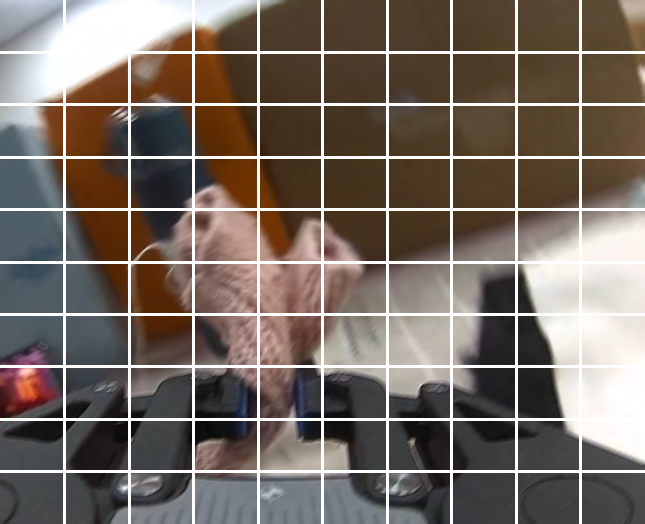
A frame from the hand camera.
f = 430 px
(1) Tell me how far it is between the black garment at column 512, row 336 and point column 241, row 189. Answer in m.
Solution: 0.268
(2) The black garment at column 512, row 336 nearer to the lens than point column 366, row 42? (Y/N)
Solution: Y.
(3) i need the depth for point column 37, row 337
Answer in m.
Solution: 0.364
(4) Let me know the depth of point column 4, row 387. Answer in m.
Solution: 0.341
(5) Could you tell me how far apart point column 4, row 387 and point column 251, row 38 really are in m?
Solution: 0.417
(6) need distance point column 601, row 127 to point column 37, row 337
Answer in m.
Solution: 0.605
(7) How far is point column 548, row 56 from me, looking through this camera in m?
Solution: 0.342
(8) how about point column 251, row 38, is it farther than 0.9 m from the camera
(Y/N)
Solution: N.
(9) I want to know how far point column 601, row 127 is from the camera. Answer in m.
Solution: 0.364
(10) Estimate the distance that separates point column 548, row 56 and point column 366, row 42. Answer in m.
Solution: 0.178
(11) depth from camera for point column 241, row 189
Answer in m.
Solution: 0.394
